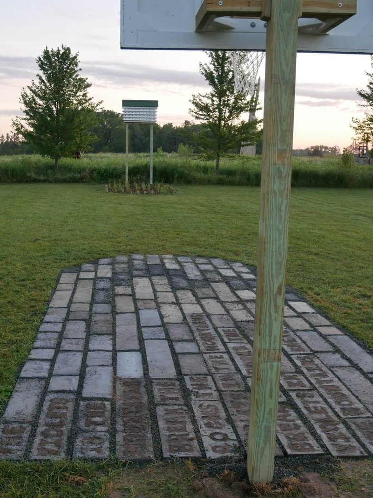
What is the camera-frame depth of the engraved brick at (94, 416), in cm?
260.4
